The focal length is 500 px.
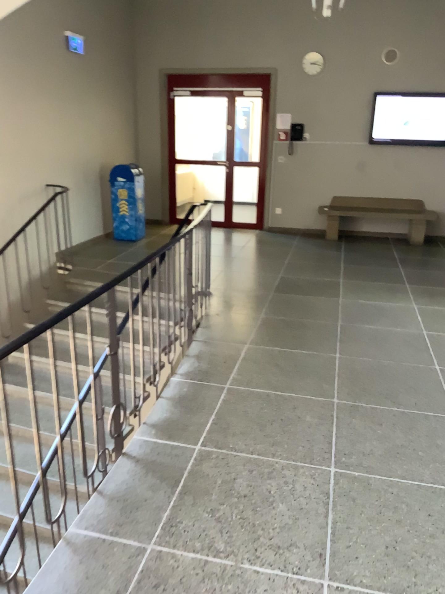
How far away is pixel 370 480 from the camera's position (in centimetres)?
235

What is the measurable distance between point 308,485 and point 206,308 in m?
2.52

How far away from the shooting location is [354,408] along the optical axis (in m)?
2.98

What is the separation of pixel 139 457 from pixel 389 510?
1.20m

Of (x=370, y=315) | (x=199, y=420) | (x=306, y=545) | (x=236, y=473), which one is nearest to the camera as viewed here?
(x=306, y=545)

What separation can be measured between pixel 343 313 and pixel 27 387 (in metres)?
2.83

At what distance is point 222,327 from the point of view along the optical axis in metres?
4.21

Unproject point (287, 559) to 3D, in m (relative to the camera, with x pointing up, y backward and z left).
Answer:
(-1.04, -1.92, -0.25)

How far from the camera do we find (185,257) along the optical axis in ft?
13.2

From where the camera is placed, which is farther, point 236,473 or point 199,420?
point 199,420

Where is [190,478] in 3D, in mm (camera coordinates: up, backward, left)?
(-889, -2359, 150)

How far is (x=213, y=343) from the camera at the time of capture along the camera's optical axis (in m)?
3.87

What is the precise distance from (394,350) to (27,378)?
2.61 m

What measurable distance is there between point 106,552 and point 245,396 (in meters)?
1.35

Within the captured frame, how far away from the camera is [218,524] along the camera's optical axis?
2.08 m

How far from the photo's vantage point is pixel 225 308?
466 centimetres

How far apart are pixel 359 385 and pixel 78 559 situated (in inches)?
79.5

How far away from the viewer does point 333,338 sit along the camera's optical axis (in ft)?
13.1

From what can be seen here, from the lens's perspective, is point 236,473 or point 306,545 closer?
point 306,545

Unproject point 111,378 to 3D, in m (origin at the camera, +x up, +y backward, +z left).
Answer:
(-0.47, -2.68, 0.59)

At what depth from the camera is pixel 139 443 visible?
262 cm

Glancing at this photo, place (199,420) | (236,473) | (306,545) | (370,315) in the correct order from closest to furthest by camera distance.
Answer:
(306,545) < (236,473) < (199,420) < (370,315)

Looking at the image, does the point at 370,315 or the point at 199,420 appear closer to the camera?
the point at 199,420
